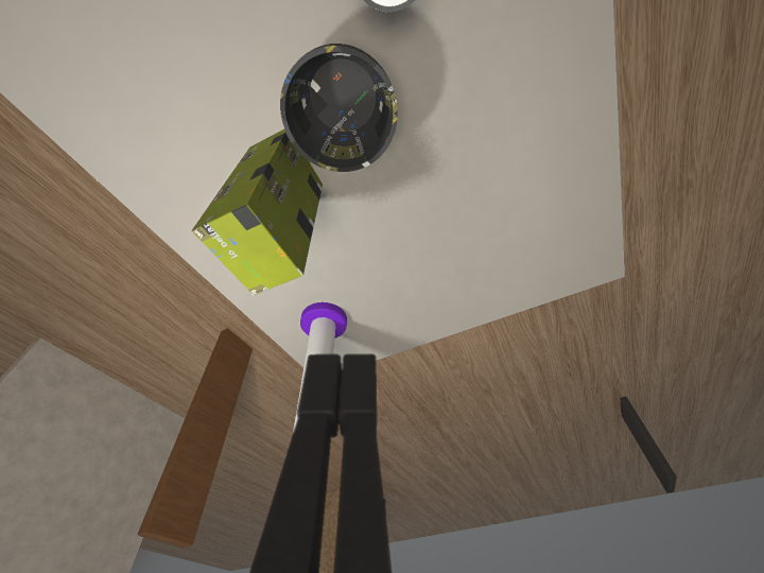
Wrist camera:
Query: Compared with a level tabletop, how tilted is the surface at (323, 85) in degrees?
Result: 0
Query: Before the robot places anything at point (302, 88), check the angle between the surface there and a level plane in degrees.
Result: 69
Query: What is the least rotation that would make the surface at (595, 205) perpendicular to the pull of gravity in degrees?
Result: 0
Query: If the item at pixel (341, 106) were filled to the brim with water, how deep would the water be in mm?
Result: 78
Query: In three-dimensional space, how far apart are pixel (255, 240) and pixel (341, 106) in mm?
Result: 229
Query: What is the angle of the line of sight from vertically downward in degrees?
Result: 41
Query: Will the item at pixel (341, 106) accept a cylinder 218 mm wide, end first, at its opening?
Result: no
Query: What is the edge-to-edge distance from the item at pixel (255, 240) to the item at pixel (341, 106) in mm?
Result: 19
